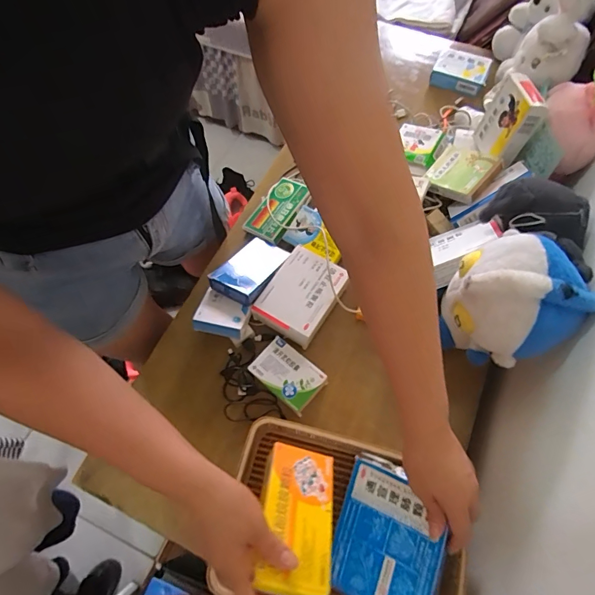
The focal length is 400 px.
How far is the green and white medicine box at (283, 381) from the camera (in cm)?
61.5
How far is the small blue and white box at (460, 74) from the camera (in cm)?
89.5
